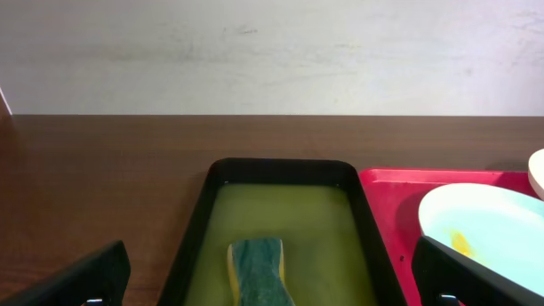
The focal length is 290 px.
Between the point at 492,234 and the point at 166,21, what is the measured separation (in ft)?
2.009

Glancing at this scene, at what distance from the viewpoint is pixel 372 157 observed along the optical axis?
0.477 m

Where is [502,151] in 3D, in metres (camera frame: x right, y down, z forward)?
(0.405, -0.002, 0.499)

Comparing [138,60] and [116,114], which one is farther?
[116,114]

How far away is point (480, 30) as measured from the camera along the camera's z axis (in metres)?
0.554

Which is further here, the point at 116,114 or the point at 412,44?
the point at 116,114

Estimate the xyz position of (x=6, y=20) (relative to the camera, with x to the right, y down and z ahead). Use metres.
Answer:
(-0.512, -0.255, 0.554)

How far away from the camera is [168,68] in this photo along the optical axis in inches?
23.37

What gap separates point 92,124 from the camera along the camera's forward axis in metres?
0.599

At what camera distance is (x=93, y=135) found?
1.821 ft

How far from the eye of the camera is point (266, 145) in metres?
0.514

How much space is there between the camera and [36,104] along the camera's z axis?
63.4 cm

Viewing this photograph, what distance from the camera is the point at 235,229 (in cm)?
33.7

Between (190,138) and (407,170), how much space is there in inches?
14.76

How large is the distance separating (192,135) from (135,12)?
0.840 ft

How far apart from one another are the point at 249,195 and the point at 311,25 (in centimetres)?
35.8

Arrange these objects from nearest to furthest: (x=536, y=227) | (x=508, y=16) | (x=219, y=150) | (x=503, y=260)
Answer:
(x=503, y=260)
(x=536, y=227)
(x=219, y=150)
(x=508, y=16)

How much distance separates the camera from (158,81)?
60.6 centimetres

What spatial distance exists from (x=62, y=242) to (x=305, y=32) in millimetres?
507

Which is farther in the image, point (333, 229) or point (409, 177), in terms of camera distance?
point (409, 177)

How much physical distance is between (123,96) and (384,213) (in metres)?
0.568

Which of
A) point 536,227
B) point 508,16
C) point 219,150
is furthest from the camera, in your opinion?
point 508,16

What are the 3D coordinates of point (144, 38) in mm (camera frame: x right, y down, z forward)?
(-251, -225, 565)
